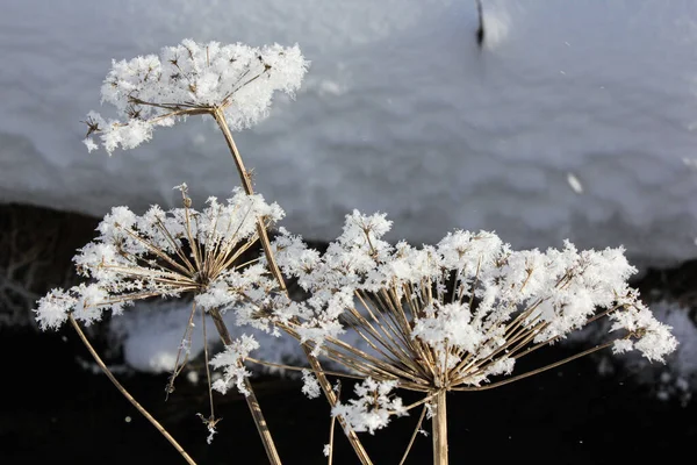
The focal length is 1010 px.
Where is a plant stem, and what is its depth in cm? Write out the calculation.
Pixel: (250, 192)
Endpoints: (217, 108), (282, 290)
Size in pixels = sqrt((282 - 217)^2 + (290 - 108)^2) = 193 px
Actual size ≈ 7.0 cm
Distance = focal length * actual size / size in pixels = 1010 * 7.0 / 193 = 36.6 cm
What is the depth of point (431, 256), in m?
0.372
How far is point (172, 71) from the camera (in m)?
0.360
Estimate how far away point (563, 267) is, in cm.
36.3
